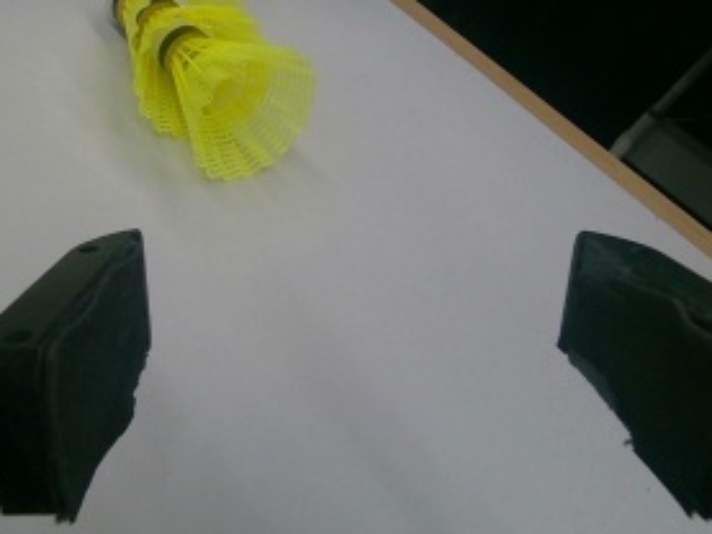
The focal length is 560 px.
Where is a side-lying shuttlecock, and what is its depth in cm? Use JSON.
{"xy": [222, 86], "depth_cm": 24.6}
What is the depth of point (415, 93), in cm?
38.6
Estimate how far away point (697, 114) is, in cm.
143.7
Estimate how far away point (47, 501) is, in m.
0.067
